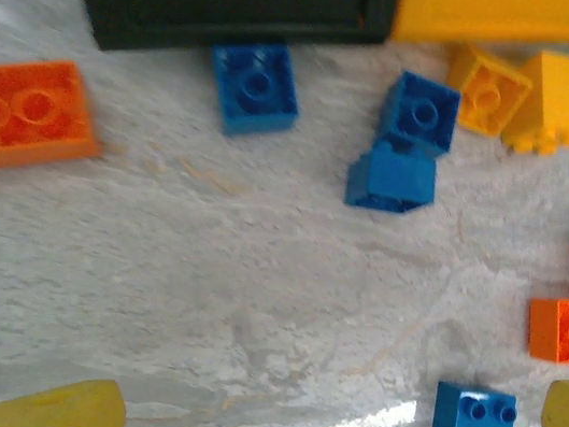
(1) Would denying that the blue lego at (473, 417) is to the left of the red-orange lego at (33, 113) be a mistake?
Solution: No
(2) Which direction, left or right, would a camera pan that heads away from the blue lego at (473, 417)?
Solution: Left
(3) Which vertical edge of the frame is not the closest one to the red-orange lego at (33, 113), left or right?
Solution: Right
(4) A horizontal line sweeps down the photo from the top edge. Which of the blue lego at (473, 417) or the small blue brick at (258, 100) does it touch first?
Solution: The small blue brick
